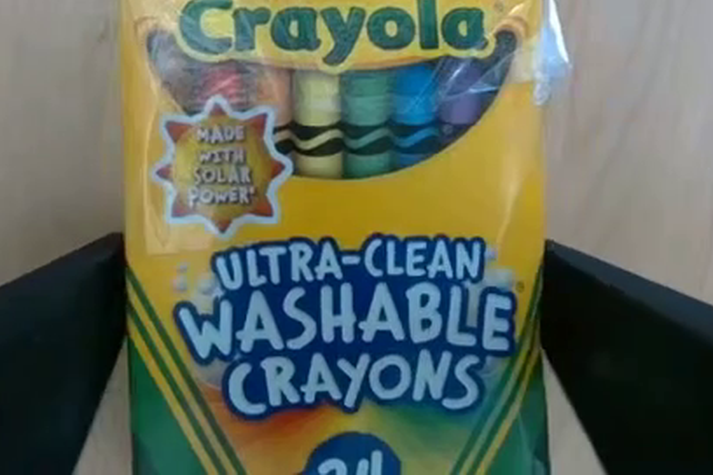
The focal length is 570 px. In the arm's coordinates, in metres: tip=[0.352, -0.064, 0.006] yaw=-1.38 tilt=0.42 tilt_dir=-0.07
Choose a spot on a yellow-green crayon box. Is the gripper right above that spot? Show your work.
Yellow-green crayon box: pixel (334, 196)
Going straight down, the gripper lands at: (331, 264)
Error right in the picture ~ -0.005 m
Error up in the picture ~ 0.013 m
Picture right, in the arm's axes = (cos(yaw), sin(yaw)) = (cos(-1.38), sin(-1.38)) = (0.190, -0.982)
Picture up, in the arm's axes = (-sin(yaw), cos(yaw)) = (0.982, 0.190)
Move = error right * picture right + error up * picture up = -0.005 * (0.190, -0.982) + 0.013 * (0.982, 0.190) = (0.012, 0.007) m
Goal = tip + move = (0.352, -0.064) + (0.012, 0.007) = (0.364, -0.057) m
Distance to move = sqrt(0.012**2 + 0.007**2) = 0.014 m
Lined up (within 0.02 m)? 0.014 < 0.02, so yes
